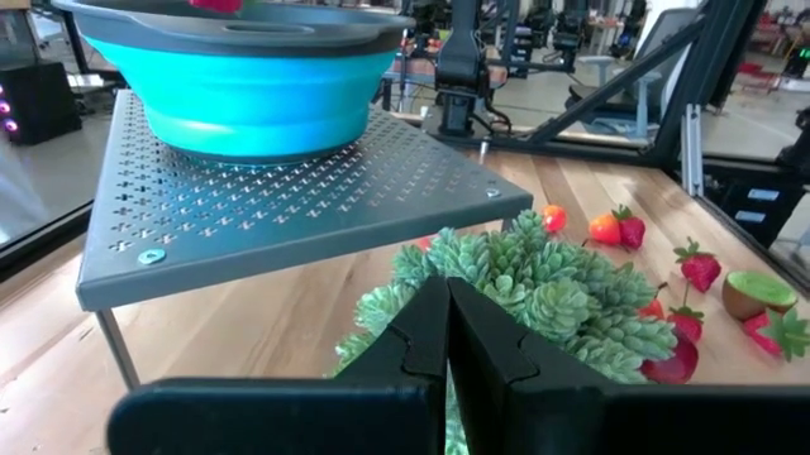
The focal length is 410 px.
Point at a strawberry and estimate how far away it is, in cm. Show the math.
Position in the image: (701, 269)
Opposite edges: (684, 276), (707, 253)
Size in the image = sqrt((707 - 684)^2 + (276 - 253)^2) = 33 px
Real size ≈ 3.2 cm
Distance from the camera = focal length * real size / size in the image = 410 * 3.2 / 33 = 39.8 cm
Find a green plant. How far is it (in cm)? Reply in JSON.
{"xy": [547, 298], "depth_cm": 14.5}
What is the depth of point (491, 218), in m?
0.235
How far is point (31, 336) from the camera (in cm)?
30.0
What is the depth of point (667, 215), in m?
0.568
